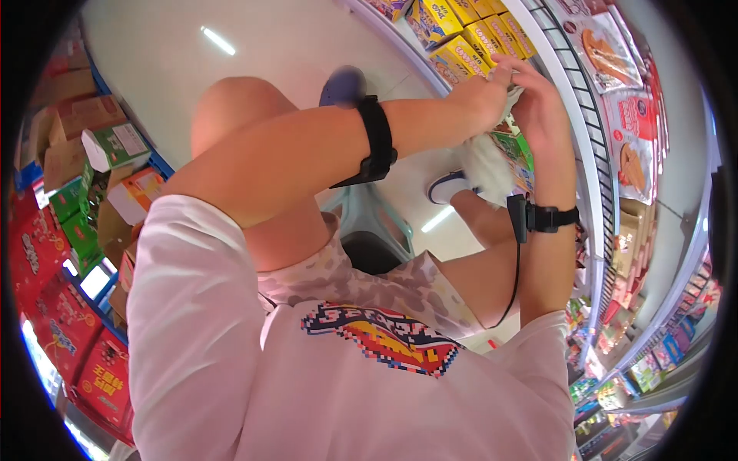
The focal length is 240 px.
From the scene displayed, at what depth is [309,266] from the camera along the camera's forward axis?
32.6 cm

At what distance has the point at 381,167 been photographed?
0.683ft

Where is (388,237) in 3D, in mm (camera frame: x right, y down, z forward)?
(53, 27, 591)

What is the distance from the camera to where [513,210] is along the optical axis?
0.296m

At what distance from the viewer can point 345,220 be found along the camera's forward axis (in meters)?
0.599

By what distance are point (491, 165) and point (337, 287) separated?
306 mm

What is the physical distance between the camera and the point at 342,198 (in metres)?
0.698

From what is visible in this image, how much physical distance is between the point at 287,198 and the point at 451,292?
34.5cm

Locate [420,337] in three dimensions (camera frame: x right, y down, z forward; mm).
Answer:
(73, 153, 295)

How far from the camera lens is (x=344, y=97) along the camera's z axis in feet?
2.062

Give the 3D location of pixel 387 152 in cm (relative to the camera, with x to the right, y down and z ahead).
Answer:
(1.7, -6.3, 19.2)

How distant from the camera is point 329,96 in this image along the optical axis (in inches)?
24.43

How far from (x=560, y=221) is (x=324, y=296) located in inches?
14.71

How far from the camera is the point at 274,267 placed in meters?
0.276

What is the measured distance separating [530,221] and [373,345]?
0.270 metres

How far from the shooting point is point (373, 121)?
17.4cm
